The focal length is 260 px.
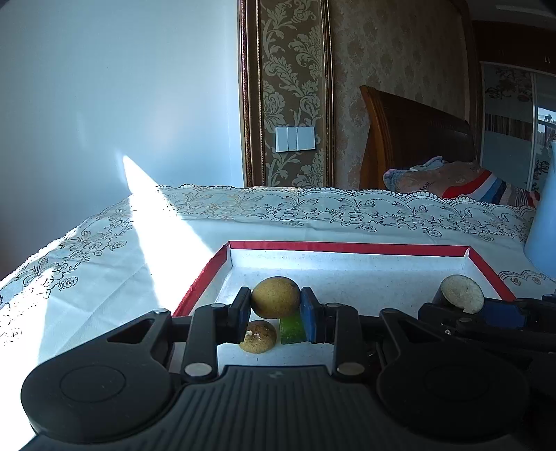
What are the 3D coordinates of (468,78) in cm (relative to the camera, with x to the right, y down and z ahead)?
(194.9, -153.5, 171.8)

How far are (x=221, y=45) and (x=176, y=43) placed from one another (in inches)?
5.87

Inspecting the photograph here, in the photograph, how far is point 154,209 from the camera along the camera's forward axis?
0.514 metres

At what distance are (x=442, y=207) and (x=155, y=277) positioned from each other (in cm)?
56.7

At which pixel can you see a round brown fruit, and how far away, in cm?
(275, 297), 14.0 cm

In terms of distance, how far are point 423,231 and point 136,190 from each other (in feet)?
2.606

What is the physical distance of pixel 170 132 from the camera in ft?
2.415

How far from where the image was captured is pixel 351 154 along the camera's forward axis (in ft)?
3.766

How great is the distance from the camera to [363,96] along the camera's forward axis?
106.5 centimetres

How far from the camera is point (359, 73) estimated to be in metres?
1.024

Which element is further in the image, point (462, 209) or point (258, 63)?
point (258, 63)

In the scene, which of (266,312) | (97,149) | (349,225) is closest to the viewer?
(266,312)

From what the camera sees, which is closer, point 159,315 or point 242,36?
point 159,315

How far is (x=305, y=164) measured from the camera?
0.970m

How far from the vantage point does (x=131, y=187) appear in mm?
737

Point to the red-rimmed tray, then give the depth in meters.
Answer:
(348, 248), 0.291 meters

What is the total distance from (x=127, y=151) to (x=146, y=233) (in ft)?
1.463

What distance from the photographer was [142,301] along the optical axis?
24.9 centimetres

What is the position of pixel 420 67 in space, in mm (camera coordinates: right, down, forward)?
(977, -1099, 1281)
